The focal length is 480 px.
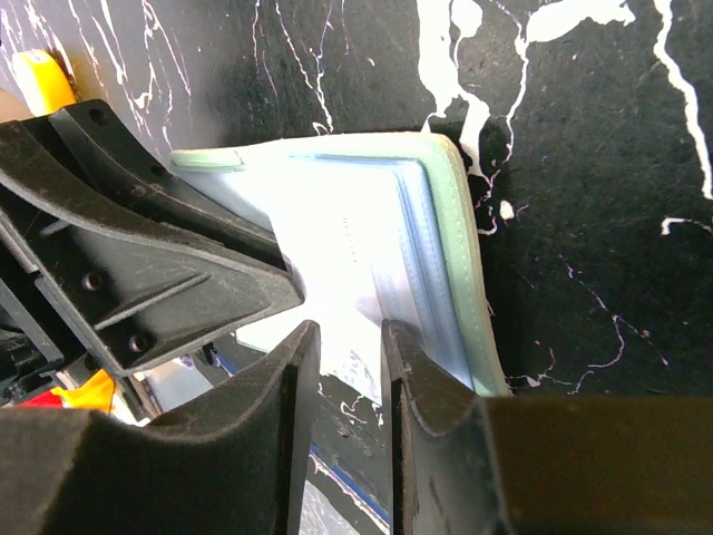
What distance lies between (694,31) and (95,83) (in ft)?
1.005

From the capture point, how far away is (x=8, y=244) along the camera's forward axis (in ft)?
0.592

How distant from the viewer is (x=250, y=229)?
0.621 feet

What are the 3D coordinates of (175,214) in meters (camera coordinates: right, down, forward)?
(-0.071, -0.021, 0.191)

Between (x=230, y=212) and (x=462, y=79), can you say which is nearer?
(x=462, y=79)

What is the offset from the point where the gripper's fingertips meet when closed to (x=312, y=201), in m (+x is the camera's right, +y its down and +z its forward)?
(-0.011, -0.040, 0.005)

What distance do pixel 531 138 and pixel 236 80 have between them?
4.57 inches

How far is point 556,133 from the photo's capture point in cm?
9.6

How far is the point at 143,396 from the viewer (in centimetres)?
82.2

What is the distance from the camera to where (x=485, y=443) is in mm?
37

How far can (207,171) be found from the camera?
193 mm

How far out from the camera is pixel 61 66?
32.1 cm

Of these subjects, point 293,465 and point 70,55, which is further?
point 70,55

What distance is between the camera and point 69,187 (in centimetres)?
17.4

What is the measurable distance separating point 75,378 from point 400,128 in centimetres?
15.5

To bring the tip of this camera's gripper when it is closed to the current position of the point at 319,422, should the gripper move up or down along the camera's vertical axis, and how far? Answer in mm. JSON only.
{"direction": "down", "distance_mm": 71}

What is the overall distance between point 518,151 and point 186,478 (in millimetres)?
89

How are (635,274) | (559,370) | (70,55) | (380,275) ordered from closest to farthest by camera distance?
(635,274) < (559,370) < (380,275) < (70,55)

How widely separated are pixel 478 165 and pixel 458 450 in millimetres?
84

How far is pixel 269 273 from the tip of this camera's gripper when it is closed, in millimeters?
42

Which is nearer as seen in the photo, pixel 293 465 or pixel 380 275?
pixel 293 465

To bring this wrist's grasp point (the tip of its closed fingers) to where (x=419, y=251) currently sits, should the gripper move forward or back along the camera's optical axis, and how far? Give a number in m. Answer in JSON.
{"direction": "back", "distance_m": 0.019}

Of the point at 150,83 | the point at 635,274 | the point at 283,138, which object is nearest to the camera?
the point at 635,274

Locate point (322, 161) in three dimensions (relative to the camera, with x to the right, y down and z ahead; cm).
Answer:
(-1.0, -3.1, 14.4)

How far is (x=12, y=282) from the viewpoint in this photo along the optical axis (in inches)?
7.13

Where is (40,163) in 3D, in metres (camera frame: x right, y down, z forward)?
(-0.111, -0.036, 0.172)

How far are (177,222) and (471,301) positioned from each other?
12.3cm
